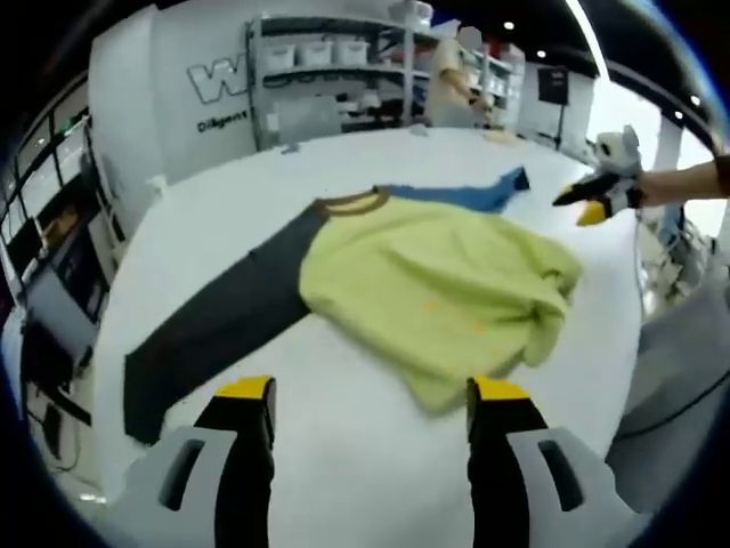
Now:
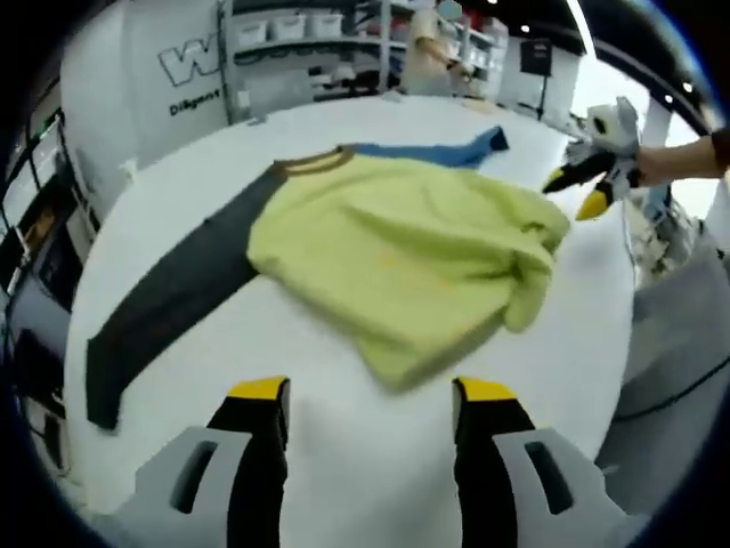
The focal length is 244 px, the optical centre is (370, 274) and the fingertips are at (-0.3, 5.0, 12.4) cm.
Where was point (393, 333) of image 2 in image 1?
[434, 368]
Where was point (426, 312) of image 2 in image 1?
[459, 351]
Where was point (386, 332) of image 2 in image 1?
[427, 367]
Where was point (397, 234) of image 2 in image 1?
[432, 279]
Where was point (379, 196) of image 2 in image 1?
[415, 241]
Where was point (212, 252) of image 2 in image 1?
[262, 286]
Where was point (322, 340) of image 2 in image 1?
[373, 376]
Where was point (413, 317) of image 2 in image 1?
[450, 357]
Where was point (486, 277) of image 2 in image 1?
[510, 321]
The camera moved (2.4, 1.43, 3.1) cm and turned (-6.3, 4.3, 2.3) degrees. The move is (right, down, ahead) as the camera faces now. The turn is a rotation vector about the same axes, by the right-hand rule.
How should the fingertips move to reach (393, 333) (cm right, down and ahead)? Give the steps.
Match in image 1: (434, 368)
Lens distortion: too large to triangulate
Estimated depth ≈ 15.6 cm
Right of the camera = (x - centre x) * depth / focal length = (393 - 370) * 15.6 / 244 = 1.5 cm
Down from the camera = (y - centre y) * depth / focal length = (333 - 274) * 15.6 / 244 = 3.8 cm
Offset = (right, down, depth) - fingertips = (1.5, 3.8, 15.6) - (-0.3, 5.0, 12.4) = (1.8, -1.2, 3.2) cm
Is that point where the fingertips would close? no
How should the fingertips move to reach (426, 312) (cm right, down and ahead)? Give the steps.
Match in image 1: (459, 351)
Lens distortion: too large to triangulate
Estimated depth ≈ 17.0 cm
Right of the camera = (x - centre x) * depth / focal length = (426 - 370) * 17.0 / 244 = 3.9 cm
Down from the camera = (y - centre y) * depth / focal length = (312 - 274) * 17.0 / 244 = 2.6 cm
Offset = (right, down, depth) - fingertips = (3.9, 2.6, 17.0) - (-0.3, 5.0, 12.4) = (4.2, -2.4, 4.6) cm
Is that point where the fingertips would close? no
